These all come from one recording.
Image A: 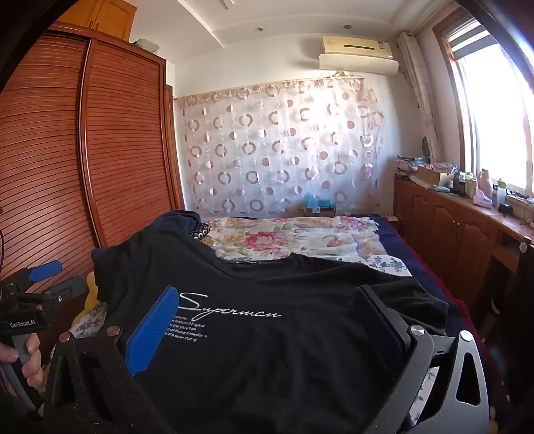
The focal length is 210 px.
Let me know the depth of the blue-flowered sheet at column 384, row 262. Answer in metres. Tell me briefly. Somewhere near 0.4 m.
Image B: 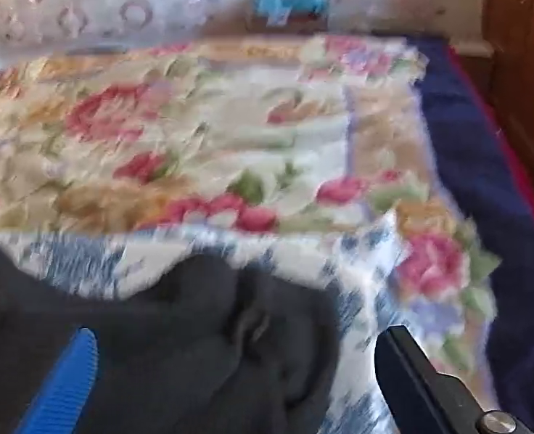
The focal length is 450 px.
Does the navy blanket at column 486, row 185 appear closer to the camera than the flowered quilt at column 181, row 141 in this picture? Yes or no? yes
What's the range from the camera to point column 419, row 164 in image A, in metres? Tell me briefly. 1.5 m or so.
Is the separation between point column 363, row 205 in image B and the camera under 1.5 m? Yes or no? yes
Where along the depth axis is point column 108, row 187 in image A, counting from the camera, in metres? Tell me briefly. Approximately 0.8 m.
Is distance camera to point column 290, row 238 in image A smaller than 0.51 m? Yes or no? no
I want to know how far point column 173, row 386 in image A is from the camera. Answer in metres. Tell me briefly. It's roughly 0.2 m from the lens.
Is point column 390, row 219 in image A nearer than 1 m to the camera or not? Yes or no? no
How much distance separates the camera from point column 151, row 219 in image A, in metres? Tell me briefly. Close to 1.2 m.
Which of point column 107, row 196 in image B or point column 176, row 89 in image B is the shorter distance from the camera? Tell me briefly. Point column 107, row 196 in image B is closer.
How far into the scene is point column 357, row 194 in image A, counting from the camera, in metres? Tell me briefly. Depth: 2.1 m.
